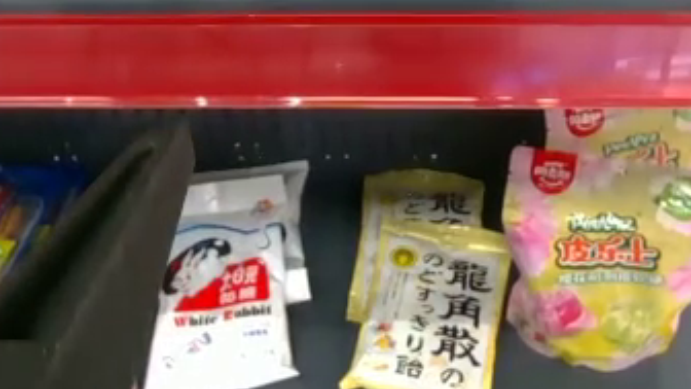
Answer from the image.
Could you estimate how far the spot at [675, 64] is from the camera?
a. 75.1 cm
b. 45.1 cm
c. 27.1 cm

c.

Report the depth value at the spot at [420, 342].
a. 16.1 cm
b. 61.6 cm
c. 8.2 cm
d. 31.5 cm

b.

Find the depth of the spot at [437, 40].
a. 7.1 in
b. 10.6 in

b.

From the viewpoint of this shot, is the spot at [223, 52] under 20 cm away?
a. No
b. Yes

a.

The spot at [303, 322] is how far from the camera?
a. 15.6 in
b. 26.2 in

b.

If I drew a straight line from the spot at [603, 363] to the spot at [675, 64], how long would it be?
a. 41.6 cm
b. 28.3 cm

a.

